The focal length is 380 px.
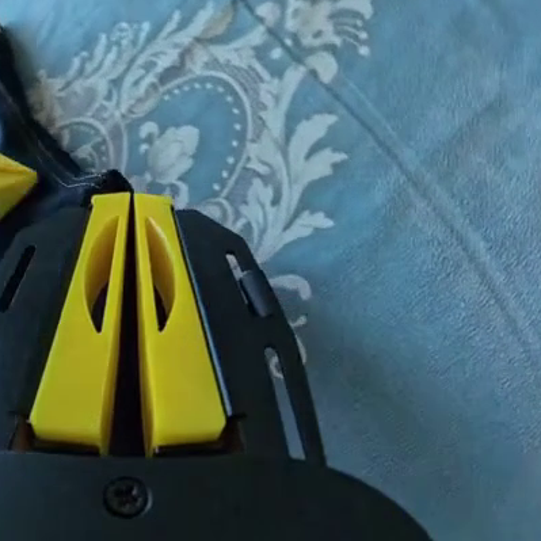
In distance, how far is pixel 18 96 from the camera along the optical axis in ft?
1.321

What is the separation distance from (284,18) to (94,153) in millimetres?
261

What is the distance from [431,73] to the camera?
0.271m

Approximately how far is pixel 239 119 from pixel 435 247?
0.197 metres

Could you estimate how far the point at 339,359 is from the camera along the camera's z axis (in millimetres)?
283

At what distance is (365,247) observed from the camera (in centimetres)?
28.4

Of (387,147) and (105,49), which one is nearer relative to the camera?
(387,147)

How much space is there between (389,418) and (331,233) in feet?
0.453

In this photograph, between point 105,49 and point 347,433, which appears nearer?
point 347,433

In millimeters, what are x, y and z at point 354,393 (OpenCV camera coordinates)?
(63, 87, 276)

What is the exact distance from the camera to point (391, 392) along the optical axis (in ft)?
0.878

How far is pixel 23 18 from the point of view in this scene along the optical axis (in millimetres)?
524

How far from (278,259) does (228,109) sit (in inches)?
5.84

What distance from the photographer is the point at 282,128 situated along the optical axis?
0.316 m

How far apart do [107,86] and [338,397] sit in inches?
16.48

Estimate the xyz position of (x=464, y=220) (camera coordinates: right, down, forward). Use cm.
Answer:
(13.7, -2.9, 25.9)

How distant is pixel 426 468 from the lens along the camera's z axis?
0.824ft

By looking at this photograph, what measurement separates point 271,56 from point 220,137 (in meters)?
0.091

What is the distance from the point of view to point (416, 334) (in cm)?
26.5

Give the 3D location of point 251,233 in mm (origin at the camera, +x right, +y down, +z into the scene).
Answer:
(-15, -30, 318)
